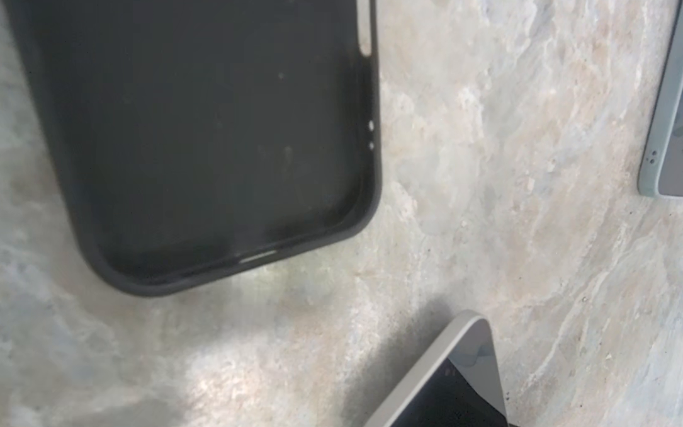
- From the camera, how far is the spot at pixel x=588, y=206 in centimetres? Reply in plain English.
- The camera is 21.8 cm from the spot at pixel x=588, y=206.
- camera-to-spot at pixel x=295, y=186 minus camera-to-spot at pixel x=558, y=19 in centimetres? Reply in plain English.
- Roughly -6.0 cm.
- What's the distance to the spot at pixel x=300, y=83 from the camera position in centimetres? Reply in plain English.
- It's roughly 11.2 cm from the lens.
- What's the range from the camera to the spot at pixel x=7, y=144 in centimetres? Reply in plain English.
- 8.2 cm.
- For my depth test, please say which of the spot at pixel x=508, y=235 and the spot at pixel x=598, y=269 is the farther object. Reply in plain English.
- The spot at pixel x=598, y=269 sits farther back.
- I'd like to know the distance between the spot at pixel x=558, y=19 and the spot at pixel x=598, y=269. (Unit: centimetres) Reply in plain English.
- Close to 13.9 cm.
